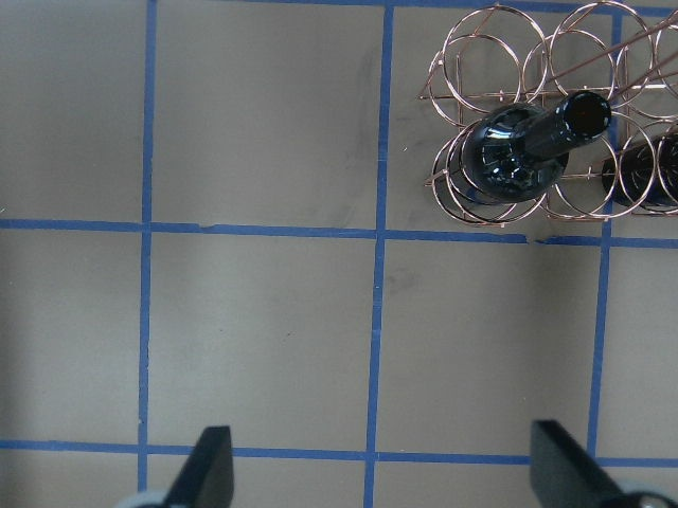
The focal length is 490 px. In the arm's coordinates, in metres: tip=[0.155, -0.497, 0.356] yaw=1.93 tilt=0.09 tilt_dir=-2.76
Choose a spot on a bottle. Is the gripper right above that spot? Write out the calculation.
Bottle: pixel (514, 156)
Where the gripper would land: (354, 308)
Offset right in the picture ≈ 0.106 m
Offset up in the picture ≈ 0.123 m
Picture right, in the arm's axes = (cos(yaw), sin(yaw)) = (cos(1.93), sin(1.93)) = (-0.352, 0.936)
Picture up, in the arm's axes = (-sin(yaw), cos(yaw)) = (-0.936, -0.352)
Move = offset right × picture right + offset up × picture up = 0.106 × (-0.352, 0.936) + 0.123 × (-0.936, -0.352) = (-0.152, 0.056) m
New position = tip + move = (0.155, -0.497) + (-0.152, 0.056) = (0.003, -0.441) m
Distance to move = √((-0.152)² + 0.056²) = 0.162 m
Lined up (within 0.02 m)? 0.162 ≥ 0.02, so no
